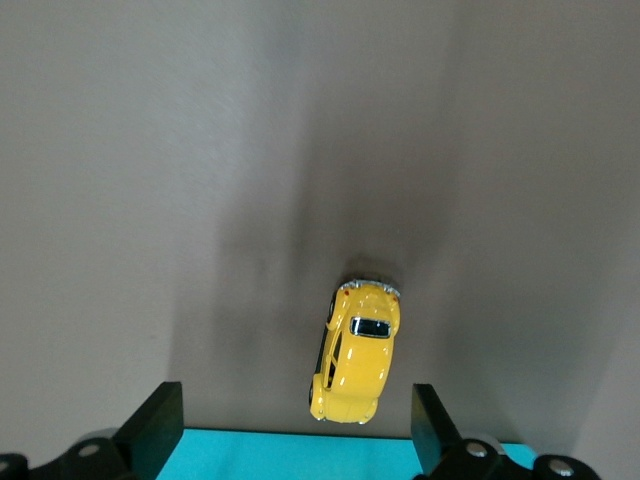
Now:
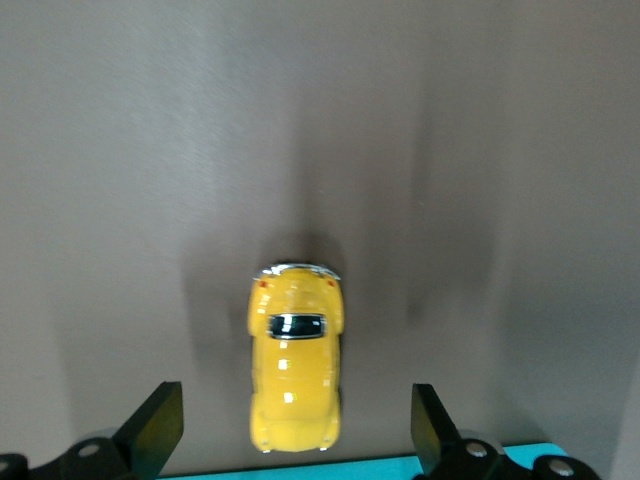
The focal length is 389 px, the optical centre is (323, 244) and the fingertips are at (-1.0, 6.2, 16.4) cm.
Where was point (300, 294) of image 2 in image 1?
[373, 304]
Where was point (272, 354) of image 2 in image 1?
[348, 346]
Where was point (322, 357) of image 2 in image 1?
[382, 354]
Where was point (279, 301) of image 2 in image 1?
[359, 307]
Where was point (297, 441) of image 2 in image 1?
[346, 414]
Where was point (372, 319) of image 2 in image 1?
[414, 330]
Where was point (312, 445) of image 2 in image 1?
[355, 419]
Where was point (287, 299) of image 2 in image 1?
[365, 307]
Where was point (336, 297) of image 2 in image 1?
[397, 310]
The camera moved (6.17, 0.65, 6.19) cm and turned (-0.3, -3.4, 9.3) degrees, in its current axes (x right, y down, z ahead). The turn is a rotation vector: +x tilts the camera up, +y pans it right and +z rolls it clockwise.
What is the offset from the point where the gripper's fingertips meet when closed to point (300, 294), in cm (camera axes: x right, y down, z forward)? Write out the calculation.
Match in image 1: (373, 304)
Lens distortion: small
Corrected for the turn = (373, 304) rotated by (0.3, 3.4, -9.3) degrees = (406, 292)
Shift in x = 406 - 300 = 106 px
Pixels from centre = 406 - 323 = 83 px
Depth = (focal length × move right - pixels from centre × move ahead) / shift = (389 × 6.17 - 83 × 6.19) / 106 = (2400.13 - 513.77) / 106 = 1886.36 / 106 = 17.8 cm
Right of the camera = (x - centre x) × depth / focal length = (300 - 323) × 17.8 / 389 = -1.1 cm
Down from the camera = (y - centre y) × depth / focal length = (294 - 244) × 17.8 / 389 = 2.3 cm
From the fingertips = (right, down, depth) - fingertips = (-1.1, 2.3, 17.8) - (-1.0, 6.2, 16.4) = (-0.1, -3.9, 1.4) cm
Would the fingertips close on that exact spot? no
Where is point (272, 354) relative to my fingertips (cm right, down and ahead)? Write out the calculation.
Match in image 1: (348, 346)
Lens distortion: small
Corrected for the turn = (348, 346) rotated by (0.3, 3.4, -9.3) degrees = (387, 337)
Shift in x = 387 - 272 = 115 px
Pixels from centre = 387 - 323 = 64 px
Depth = (focal length × move right - pixels from centre × move ahead) / shift = (389 × 6.17 - 64 × 6.19) / 115 = (2400.13 - 396.16) / 115 = 2003.97 / 115 = 17.4 cm
Right of the camera = (x - centre x) × depth / focal length = (272 - 323) × 17.4 / 389 = -2.3 cm
Down from the camera = (y - centre y) × depth / focal length = (354 - 244) × 17.4 / 389 = 4.9 cm
From the fingertips = (right, down, depth) - fingertips = (-2.3, 4.9, 17.4) - (-1.0, 6.2, 16.4) = (-1.3, -1.3, 1.0) cm
Would the fingertips close on that exact spot? maybe
